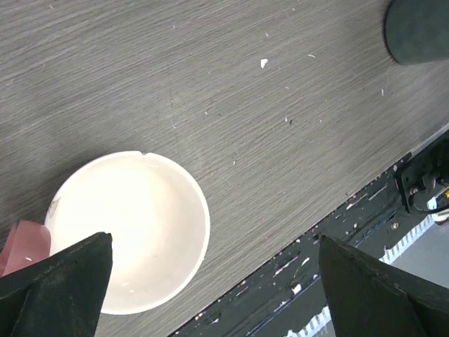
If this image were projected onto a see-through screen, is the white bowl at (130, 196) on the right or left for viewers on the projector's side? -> left
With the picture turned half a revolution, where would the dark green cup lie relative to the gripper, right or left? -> left
